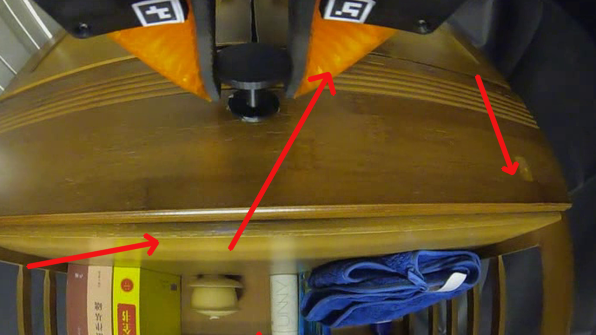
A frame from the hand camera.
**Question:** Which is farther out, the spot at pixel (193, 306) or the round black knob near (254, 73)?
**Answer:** the spot at pixel (193, 306)

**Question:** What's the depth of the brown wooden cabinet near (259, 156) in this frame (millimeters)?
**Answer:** 136 millimetres

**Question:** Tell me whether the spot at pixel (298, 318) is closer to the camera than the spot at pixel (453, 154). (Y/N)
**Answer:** N

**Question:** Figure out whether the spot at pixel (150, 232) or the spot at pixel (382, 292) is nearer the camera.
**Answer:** the spot at pixel (150, 232)

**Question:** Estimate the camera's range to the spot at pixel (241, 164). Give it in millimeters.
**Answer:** 134 millimetres

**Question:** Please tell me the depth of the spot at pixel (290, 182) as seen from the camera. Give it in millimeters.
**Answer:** 132 millimetres

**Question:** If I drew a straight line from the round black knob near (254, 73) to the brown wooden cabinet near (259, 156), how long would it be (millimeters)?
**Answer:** 46 millimetres

